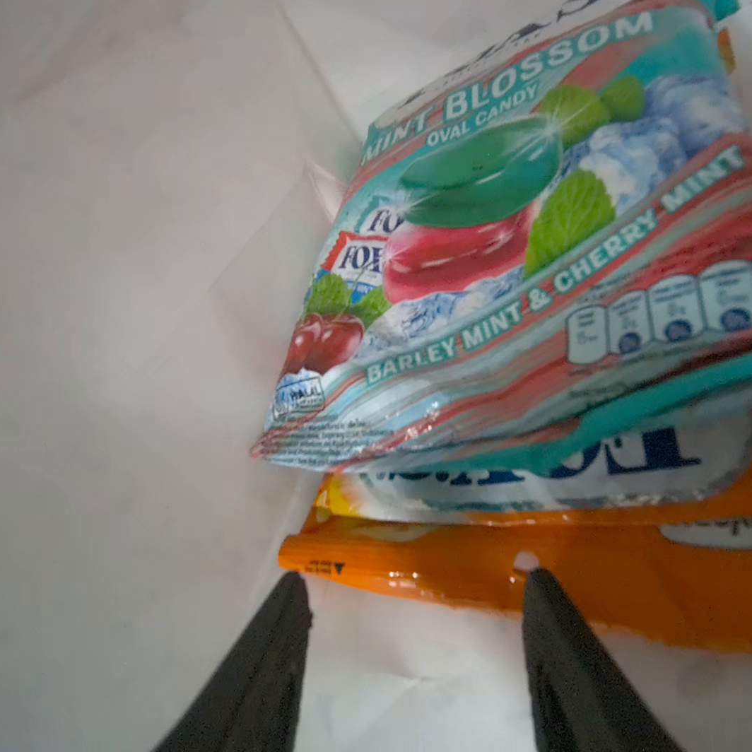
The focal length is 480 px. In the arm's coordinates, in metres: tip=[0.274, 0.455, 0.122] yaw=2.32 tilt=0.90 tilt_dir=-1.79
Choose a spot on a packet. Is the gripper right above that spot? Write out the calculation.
Packet: pixel (570, 282)
Going straight down, the gripper lands at: (467, 572)
Gap right in the picture ≈ 0.030 m
Gap up in the picture ≈ 0.061 m
Picture right, in the arm's axes = (cos(yaw), sin(yaw)) = (cos(2.32), sin(2.32)) = (-0.681, 0.732)
Picture up, in the arm's axes = (-sin(yaw), cos(yaw)) = (-0.732, -0.681)
Move = gap right · picture right + gap up · picture up = 0.030 · (-0.681, 0.732) + 0.061 · (-0.732, -0.681) = (-0.065, -0.020) m
Target = tip + move = (0.274, 0.455) + (-0.065, -0.020) = (0.209, 0.435) m
Length of the move = √((-0.065)² + (-0.020)²) = 0.068 m
Lined up (within 0.02 m)? 0.068 ≥ 0.02, so no
